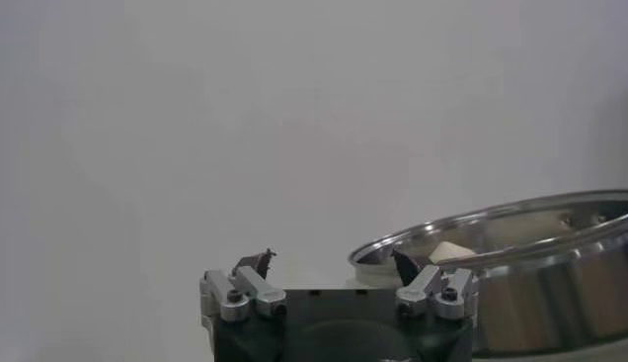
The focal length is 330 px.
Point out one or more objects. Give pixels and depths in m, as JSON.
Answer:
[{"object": "steamer", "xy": [536, 281], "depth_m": 0.218}]

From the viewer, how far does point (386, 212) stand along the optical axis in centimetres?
65.1

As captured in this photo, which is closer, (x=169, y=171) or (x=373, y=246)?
(x=373, y=246)

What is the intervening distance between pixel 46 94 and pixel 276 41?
0.398 meters

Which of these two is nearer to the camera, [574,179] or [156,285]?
[156,285]

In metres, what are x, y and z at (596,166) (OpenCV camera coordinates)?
(0.667, -0.034, 0.755)

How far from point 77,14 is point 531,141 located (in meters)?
0.930

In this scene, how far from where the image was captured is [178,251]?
56.5 cm

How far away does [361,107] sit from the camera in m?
0.650

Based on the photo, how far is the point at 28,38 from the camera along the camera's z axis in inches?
20.70

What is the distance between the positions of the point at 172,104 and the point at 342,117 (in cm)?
31.2

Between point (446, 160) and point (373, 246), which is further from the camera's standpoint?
point (446, 160)

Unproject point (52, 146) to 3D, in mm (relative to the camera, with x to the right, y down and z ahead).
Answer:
(-428, -56, 528)

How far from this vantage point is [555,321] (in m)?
0.214

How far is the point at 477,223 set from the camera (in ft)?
1.499

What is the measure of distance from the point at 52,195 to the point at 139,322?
25.4 cm

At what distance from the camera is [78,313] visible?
0.531 metres

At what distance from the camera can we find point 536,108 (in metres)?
0.738
